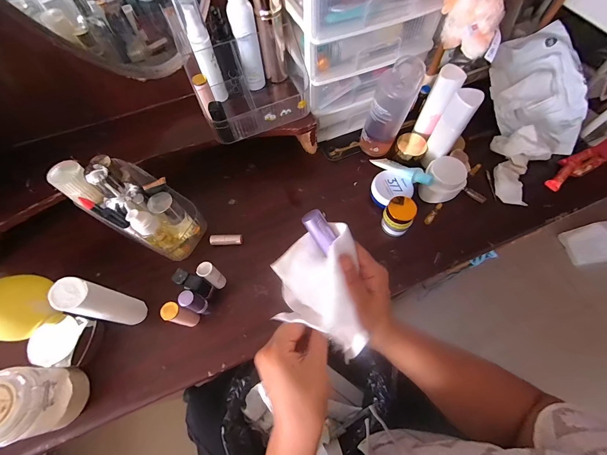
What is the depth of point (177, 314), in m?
0.386
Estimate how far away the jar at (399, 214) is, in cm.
46.4
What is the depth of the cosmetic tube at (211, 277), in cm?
42.2
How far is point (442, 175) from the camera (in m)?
0.465
